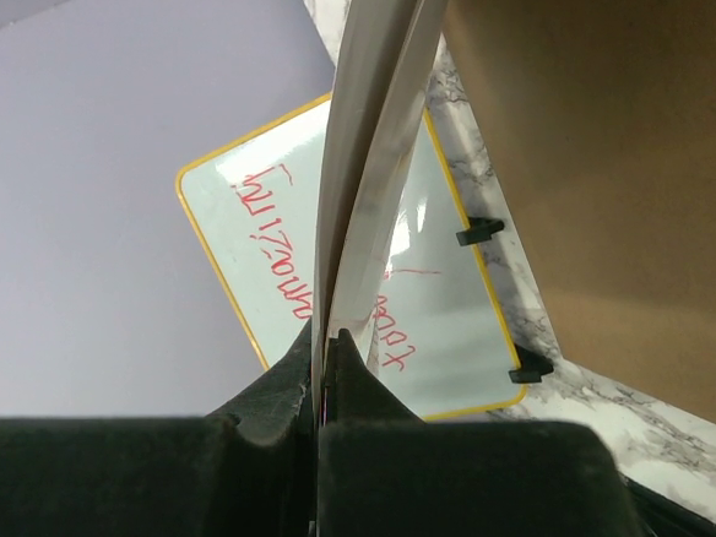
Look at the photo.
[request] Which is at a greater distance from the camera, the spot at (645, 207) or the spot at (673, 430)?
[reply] the spot at (673, 430)
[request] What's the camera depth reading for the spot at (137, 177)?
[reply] 64.1 centimeters
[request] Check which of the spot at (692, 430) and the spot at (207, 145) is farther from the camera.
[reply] the spot at (207, 145)
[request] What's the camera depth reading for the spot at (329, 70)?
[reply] 69.0 centimeters
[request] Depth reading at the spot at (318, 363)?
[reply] 10.9 centimeters
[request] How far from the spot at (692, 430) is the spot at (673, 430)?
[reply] 1.9 centimeters
